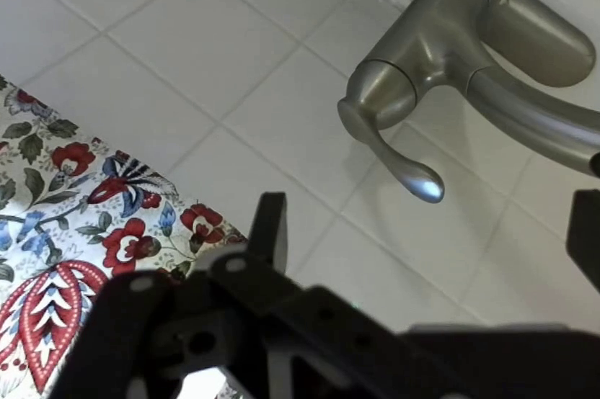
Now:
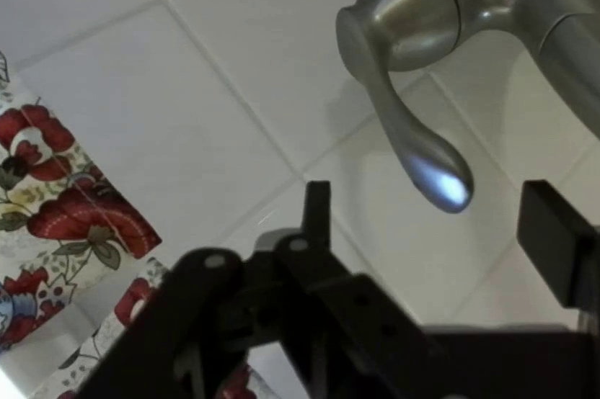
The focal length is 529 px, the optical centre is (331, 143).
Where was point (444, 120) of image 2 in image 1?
[426, 150]
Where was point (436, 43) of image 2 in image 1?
[403, 105]
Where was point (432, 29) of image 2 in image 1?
[398, 97]
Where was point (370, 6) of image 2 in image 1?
[356, 94]
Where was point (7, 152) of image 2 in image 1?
[192, 232]
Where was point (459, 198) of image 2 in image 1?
[437, 193]
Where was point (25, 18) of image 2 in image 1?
[143, 158]
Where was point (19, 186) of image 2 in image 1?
[201, 249]
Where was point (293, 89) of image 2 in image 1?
[318, 157]
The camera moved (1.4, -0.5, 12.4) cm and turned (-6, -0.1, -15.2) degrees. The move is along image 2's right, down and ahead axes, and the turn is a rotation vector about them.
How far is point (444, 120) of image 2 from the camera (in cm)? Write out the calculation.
Same point in image 1: (426, 150)
Lens distortion: small
Without the rotation = (426, 150) rotated by (6, 0.1, 15.2) degrees = (429, 120)
Disparity in x = 429 - 444 = -15 px
Pixels from centre = 429 - 331 = 98 px
Depth = (focal length * move right - pixels from centre * move ahead) / disparity = (529 * 1.4 - 98 * 12.4) / (-15) = (740.6 - 1215.2) / (-15) = -474.6 / (-15) = 31.6 cm
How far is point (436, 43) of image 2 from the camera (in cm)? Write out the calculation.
Same point in image 1: (403, 105)
Lens distortion: small
Without the rotation = (403, 105) rotated by (6, 0.1, 15.2) degrees = (420, 70)
Disparity in y = 70 - 43 = 27 px
Pixels from centre = 70 - 143 = -73 px
Depth = (focal length * move down - pixels from centre * move ahead) / disparity = (529 * (-0.5) - (-73) * 12.4) / 27 = (-264.5 - (-905.2)) / 27 = 640.7 / 27 = 23.7 cm
